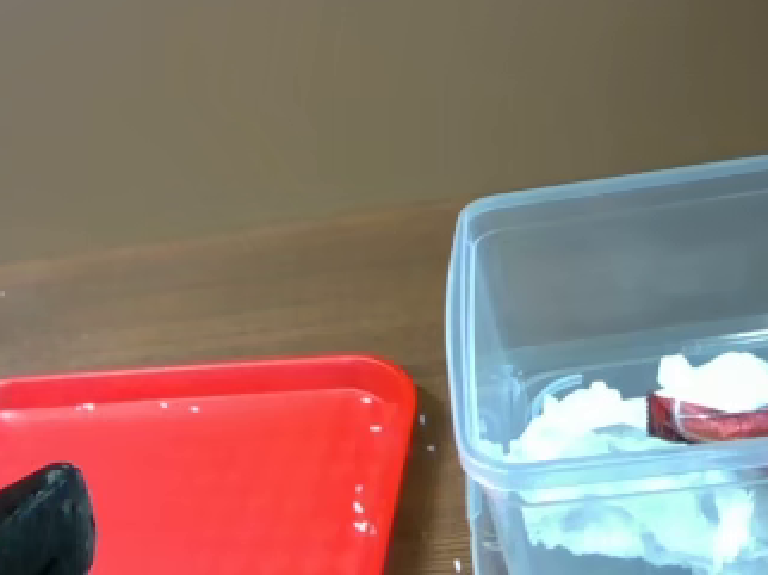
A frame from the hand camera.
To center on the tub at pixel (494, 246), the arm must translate right.
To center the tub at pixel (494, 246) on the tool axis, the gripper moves 1.4 cm to the right and 9.4 cm down.
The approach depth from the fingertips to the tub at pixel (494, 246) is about 25.9 cm.
